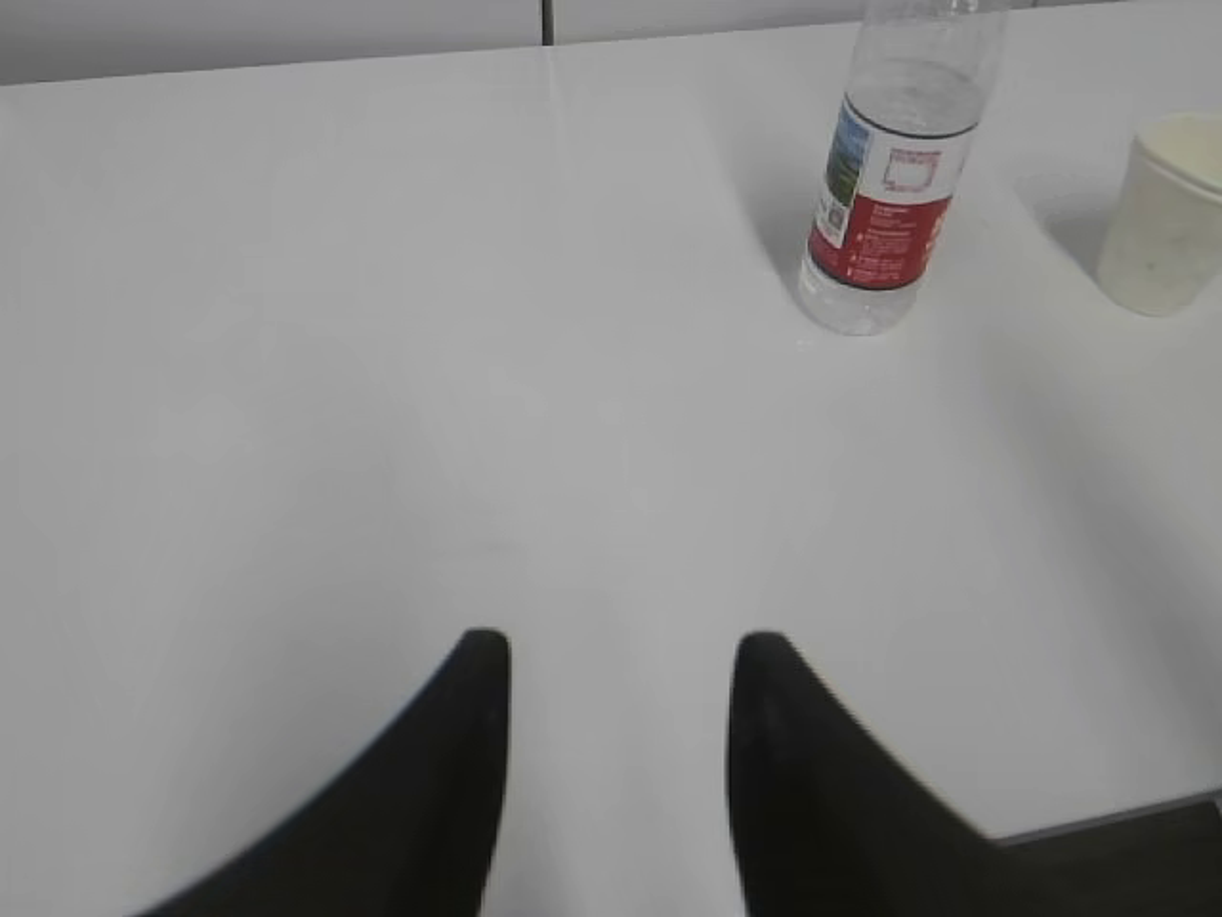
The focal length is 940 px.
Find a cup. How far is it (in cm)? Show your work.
Position in the image: (1167, 211)
Opposite edges: (1158, 121), (1158, 316)
Size in pixels = 316 - 121 = 195 px
Actual size: about 9.7 cm
Distance from the camera = focal length * actual size / size in pixels = 940 * 9.7 / 195 = 46.8 cm
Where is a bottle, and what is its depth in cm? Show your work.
Position in the image: (886, 182)
Opposite edges: (831, 143), (959, 176)
Size in pixels = sqrt((959 - 831)^2 + (176 - 143)^2) = 132 px
Actual size: about 5.8 cm
Distance from the camera = focal length * actual size / size in pixels = 940 * 5.8 / 132 = 41.3 cm
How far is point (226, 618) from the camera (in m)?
0.378
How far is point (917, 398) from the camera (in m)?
0.458
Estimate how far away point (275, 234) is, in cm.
53.9
